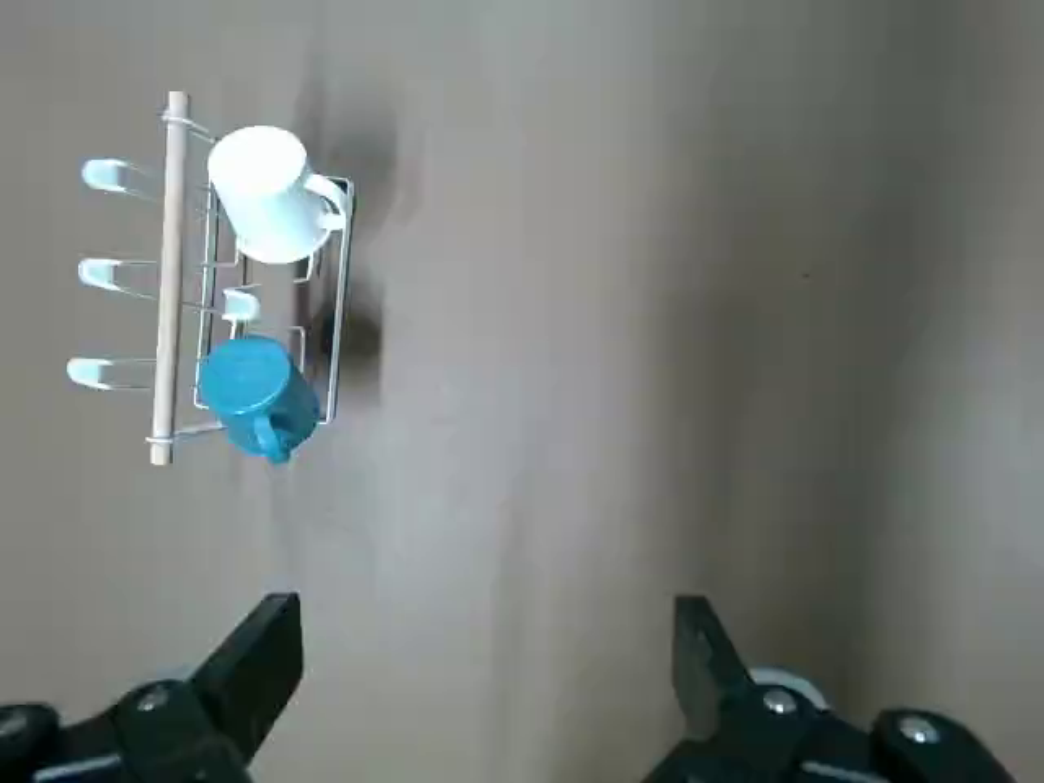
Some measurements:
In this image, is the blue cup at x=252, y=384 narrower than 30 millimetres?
No
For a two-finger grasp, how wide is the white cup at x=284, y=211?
Around 67 millimetres, I'd say.
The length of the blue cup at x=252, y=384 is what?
It's 93 millimetres long.
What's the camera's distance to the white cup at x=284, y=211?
Close to 438 millimetres.
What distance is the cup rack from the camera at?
About 426 millimetres from the camera.
